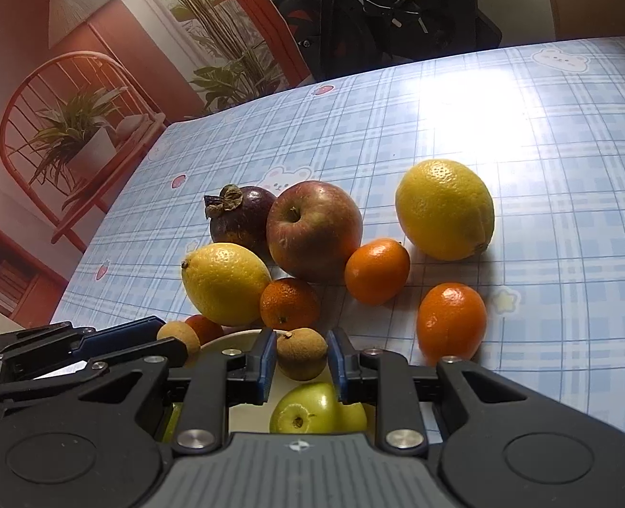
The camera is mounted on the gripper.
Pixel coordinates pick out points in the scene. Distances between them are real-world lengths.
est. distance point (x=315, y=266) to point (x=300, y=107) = 0.275 metres
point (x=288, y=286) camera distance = 0.214 metres
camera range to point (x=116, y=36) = 0.692 metres
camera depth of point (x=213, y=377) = 0.080 metres
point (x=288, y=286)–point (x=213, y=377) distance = 0.135 metres
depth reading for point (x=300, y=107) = 0.414 metres
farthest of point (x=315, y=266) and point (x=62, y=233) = Point (x=62, y=233)
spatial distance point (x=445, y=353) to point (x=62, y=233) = 0.972 metres
